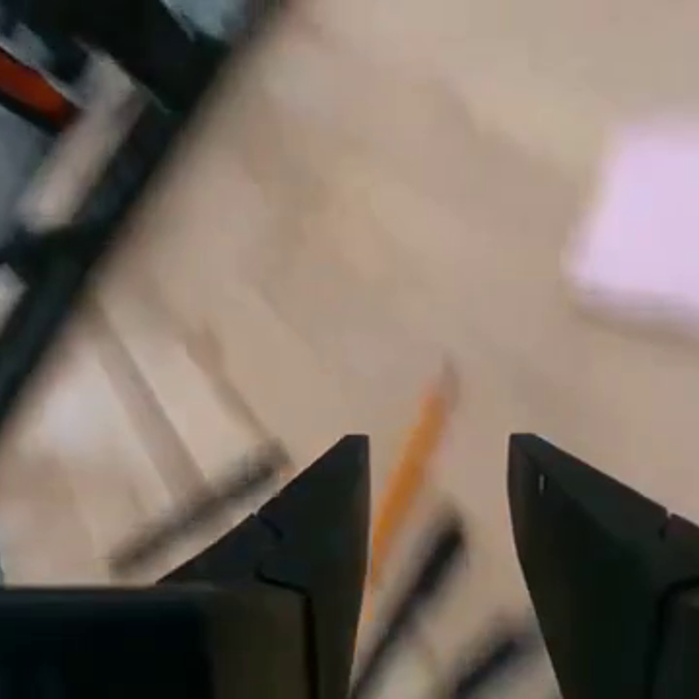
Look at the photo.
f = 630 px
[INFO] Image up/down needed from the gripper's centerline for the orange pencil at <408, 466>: down
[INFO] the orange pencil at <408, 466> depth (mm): 265
